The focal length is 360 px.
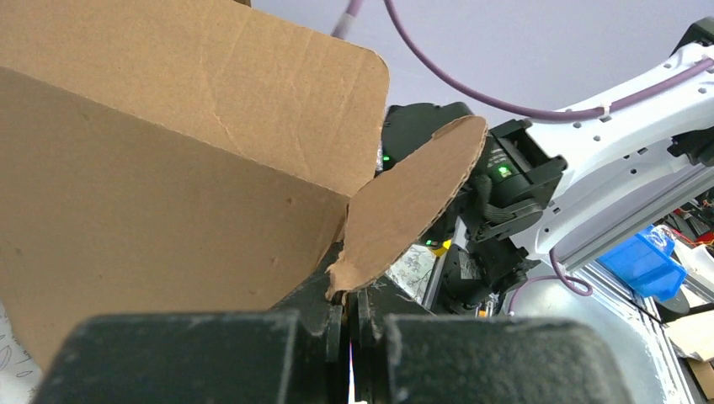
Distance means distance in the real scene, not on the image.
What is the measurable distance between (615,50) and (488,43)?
0.663 feet

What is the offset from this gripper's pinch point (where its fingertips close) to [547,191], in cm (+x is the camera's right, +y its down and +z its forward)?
(15.5, -3.0, 14.2)

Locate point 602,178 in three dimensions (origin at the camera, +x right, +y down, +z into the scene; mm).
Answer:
(282, -31, 415)

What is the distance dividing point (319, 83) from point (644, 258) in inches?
40.57

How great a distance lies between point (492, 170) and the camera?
0.948ft

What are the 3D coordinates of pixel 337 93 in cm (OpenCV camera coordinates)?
(-0.8, -4.1, 13.3)

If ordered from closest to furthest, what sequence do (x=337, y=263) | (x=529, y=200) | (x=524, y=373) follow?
(x=524, y=373) < (x=337, y=263) < (x=529, y=200)

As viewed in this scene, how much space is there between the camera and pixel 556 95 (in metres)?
0.669

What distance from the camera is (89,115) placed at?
118mm

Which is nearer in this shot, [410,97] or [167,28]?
[167,28]

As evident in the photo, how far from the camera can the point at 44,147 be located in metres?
0.130

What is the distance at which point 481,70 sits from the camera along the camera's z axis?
0.695 meters

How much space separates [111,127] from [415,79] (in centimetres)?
70.3

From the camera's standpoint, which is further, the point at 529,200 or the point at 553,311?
the point at 553,311

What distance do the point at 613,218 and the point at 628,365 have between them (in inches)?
11.16

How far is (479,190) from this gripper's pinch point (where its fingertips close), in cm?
16.0

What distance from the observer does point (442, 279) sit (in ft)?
1.904

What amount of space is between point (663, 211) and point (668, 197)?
0.030m

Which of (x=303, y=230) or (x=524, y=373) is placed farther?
(x=303, y=230)

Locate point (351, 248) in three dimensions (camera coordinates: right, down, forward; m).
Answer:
(-0.002, 0.012, 0.103)

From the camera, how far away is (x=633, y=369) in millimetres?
678

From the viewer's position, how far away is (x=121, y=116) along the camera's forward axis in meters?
0.116

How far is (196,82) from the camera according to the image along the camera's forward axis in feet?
0.404

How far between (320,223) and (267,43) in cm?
7.0

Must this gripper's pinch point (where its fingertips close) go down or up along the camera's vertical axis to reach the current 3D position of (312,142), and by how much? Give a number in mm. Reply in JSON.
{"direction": "up", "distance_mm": 41}

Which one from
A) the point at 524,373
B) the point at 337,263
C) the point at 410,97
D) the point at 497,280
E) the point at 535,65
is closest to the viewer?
the point at 524,373

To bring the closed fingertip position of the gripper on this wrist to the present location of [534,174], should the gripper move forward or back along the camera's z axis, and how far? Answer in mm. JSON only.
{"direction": "forward", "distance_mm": 133}
